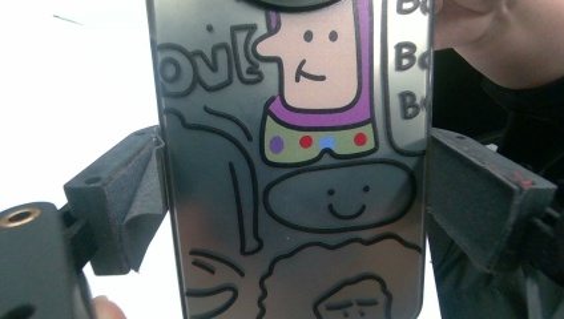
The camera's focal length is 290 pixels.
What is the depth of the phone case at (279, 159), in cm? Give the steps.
True size ≈ 7.3 cm
Endpoints: (166, 159), (424, 159)
Size in the image = 424 − 166 = 258 px
Depth = focal length × true size / size in the image = 290 × 7.3 / 258 = 8.2 cm
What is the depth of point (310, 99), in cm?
7.7
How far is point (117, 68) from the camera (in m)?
0.267
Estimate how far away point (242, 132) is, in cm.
7.6
